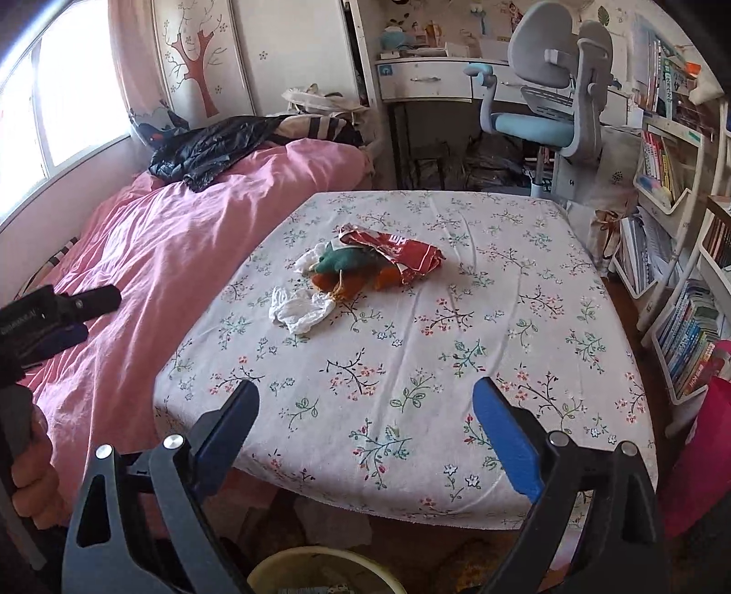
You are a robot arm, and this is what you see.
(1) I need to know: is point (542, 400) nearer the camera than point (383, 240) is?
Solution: yes
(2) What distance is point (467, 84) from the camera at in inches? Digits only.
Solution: 34.1
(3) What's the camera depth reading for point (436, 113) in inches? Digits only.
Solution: 54.4
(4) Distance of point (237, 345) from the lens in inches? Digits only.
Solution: 11.0
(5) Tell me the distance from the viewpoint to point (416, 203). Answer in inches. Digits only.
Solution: 18.4
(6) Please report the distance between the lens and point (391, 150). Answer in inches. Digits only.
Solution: 50.2
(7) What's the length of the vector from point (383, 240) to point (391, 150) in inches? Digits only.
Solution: 46.4
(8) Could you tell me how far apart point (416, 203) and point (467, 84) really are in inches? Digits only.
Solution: 36.9
